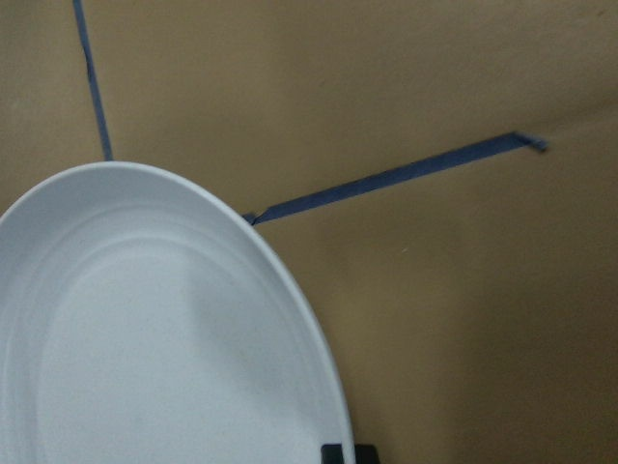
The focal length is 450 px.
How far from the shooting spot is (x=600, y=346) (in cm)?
23.9

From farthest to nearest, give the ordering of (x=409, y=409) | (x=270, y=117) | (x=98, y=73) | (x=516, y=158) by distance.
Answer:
(x=98, y=73)
(x=270, y=117)
(x=409, y=409)
(x=516, y=158)

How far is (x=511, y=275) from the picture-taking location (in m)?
0.256

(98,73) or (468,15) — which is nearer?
(468,15)

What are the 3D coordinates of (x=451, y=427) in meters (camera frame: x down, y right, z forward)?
(0.120, 0.086, 0.271)

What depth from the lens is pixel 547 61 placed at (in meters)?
0.244

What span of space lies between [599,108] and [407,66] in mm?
107

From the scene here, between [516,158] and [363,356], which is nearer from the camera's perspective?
[516,158]

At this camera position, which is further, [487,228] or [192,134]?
[192,134]

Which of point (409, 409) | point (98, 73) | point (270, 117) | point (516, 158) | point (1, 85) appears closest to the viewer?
point (516, 158)

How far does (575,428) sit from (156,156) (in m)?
0.339

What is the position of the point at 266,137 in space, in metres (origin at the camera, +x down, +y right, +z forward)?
(-0.066, -0.031, 0.319)

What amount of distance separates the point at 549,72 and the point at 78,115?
37.6 cm

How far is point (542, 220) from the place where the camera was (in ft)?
0.814

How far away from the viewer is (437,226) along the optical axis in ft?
0.891

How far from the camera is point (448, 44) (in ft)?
0.871

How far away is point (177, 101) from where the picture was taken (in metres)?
0.353

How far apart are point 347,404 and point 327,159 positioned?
6.41 inches

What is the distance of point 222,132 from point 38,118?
0.220 m

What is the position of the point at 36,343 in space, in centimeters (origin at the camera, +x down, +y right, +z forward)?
(5.8, -14.0, 22.7)

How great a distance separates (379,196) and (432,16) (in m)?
0.112

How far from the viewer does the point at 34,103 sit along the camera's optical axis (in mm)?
430

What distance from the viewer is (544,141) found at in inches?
9.70
